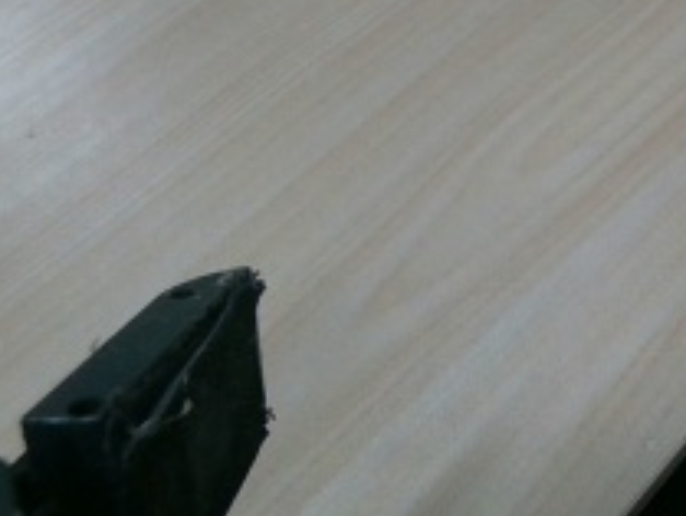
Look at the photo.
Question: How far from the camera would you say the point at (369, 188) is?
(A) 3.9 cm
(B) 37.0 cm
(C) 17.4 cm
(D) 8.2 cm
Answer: C

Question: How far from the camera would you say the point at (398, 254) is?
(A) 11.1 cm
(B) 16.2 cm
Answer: B

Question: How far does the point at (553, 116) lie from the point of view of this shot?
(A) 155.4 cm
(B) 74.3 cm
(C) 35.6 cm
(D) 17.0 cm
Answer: D

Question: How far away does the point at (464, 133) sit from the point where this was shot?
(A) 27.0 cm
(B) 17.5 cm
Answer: B

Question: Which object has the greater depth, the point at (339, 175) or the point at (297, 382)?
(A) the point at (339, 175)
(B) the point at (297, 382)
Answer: A

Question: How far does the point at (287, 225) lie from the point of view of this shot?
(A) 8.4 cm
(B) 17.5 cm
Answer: B

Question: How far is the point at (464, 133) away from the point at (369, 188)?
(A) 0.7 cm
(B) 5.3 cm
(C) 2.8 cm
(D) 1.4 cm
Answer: C

